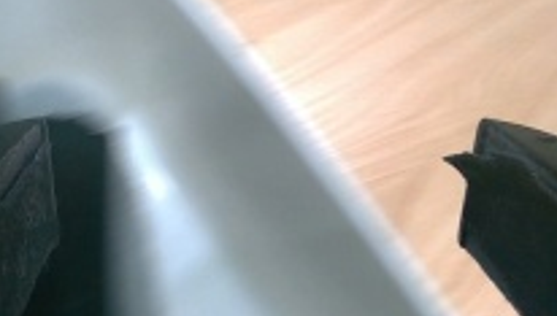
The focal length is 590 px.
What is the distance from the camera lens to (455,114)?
310 mm

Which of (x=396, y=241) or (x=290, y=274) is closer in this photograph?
(x=290, y=274)

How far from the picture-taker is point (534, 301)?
9.1 centimetres

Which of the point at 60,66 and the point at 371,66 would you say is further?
the point at 371,66

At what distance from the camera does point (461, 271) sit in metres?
0.267

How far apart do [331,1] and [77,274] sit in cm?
20.3

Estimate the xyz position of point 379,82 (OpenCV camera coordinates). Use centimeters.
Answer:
(5.1, -3.9, 31.1)

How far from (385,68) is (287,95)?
5.7 cm

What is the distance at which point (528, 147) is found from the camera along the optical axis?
0.314 feet

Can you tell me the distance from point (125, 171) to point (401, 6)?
185mm

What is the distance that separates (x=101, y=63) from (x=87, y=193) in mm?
61

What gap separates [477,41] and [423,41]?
3.2cm

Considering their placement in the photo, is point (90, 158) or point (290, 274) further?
point (90, 158)

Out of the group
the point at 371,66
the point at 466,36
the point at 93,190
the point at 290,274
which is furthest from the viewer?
the point at 466,36

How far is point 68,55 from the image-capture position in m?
0.263

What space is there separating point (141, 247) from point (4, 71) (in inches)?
4.05

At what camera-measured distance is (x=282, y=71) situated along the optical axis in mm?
303

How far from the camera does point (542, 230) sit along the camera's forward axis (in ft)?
0.290

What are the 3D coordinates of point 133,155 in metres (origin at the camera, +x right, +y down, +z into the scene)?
(-0.066, -0.001, 0.263)

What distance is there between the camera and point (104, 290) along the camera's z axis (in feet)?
0.756

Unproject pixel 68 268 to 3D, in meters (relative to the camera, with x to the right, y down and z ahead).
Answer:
(-0.085, 0.045, 0.231)

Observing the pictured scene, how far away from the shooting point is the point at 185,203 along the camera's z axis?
25.5cm

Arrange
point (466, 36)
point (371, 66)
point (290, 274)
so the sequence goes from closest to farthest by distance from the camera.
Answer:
point (290, 274), point (371, 66), point (466, 36)
